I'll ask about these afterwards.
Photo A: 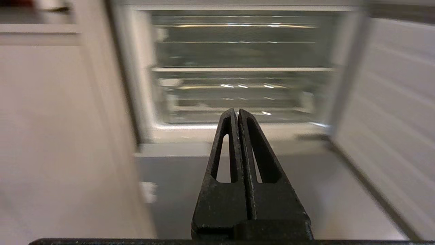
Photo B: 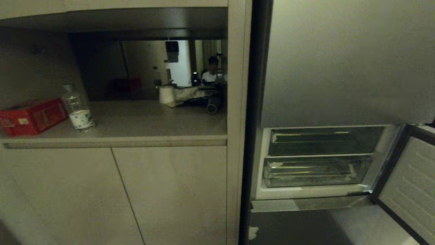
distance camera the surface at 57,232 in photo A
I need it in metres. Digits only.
0.888
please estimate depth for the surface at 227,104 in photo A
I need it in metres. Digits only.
0.595
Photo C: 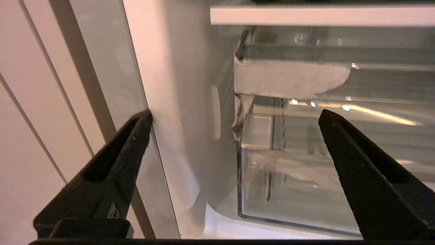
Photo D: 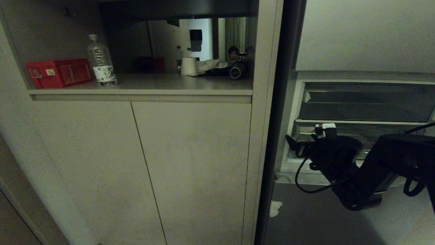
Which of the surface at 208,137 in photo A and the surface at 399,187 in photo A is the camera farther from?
surface at 208,137 in photo A
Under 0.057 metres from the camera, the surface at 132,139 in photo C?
Nope
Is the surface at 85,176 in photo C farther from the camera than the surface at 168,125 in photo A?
Nope
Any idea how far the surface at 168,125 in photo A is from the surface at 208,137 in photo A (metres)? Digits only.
0.118
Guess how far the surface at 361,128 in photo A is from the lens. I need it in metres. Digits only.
0.477
